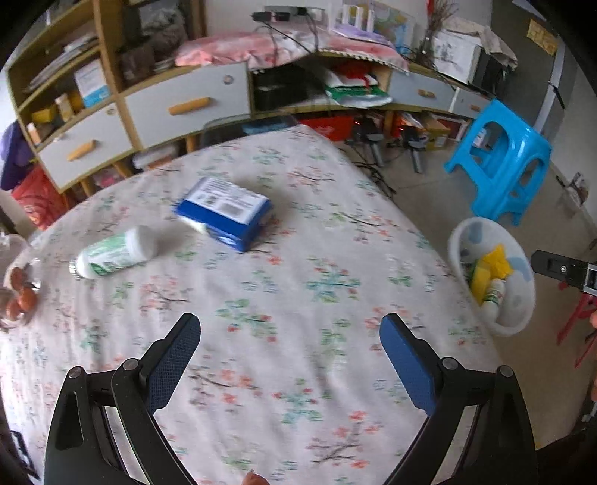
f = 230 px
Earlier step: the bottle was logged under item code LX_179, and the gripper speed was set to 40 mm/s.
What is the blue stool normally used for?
It is normally used for sitting on.

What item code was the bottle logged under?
The bottle was logged under item code LX_179.

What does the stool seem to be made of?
Molded plastic

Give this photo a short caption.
A gripper reaches over a flower-patterned table holding a white bottle and a blue and white box in a cluttered room.

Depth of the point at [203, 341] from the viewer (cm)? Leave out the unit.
16.7

